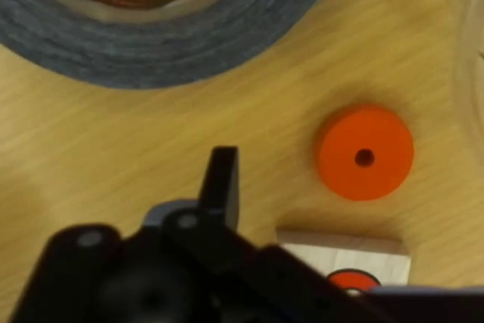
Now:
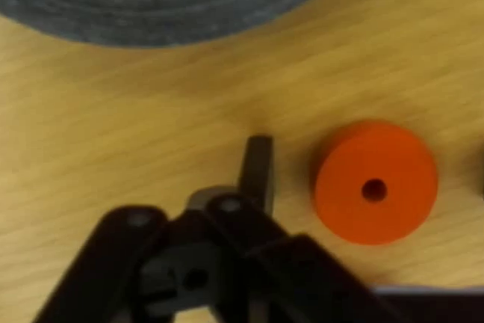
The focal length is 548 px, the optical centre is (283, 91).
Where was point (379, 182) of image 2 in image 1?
[367, 150]
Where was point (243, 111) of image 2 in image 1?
[256, 112]
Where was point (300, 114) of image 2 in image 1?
[300, 108]
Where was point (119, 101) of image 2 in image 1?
[161, 120]
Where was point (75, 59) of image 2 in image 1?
[122, 94]
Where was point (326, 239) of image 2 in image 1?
[332, 204]
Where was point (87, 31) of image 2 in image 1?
[138, 81]
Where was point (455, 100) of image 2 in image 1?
[419, 77]
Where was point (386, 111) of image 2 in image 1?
[366, 94]
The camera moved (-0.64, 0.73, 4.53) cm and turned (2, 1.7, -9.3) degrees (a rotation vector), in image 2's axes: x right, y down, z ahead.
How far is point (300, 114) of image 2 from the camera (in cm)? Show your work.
Same point in image 1: (300, 108)
Lens distortion: small
Without the rotation = (300, 108) rotated by (-2, -1.7, 9.3) degrees = (279, 128)
Disparity in x = 279 − 300 = -21 px
Pixels from centre = 279 − 283 = -4 px
Depth = (focal length × move right − pixels from centre × move ahead) ÷ disparity = (548 × (-0.64) − (-4) × 4.53) ÷ (-21) = (-350.72 − (-18.12)) ÷ (-21) = -332.6 ÷ (-21) = 15.8 cm
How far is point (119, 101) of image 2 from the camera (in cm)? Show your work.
Same point in image 1: (161, 120)
Lens distortion: small
Without the rotation = (161, 120) rotated by (-2, -1.7, 9.3) degrees = (139, 118)
Disparity in x = 139 − 119 = 20 px
Pixels from centre = 139 − 283 = -144 px
Depth = (focal length × move right − pixels from centre × move ahead) ÷ disparity = (548 × (-0.64) − (-144) × 4.53) ÷ 20 = (-350.72 − (-652.32)) ÷ 20 = 301.6 ÷ 20 = 15.1 cm
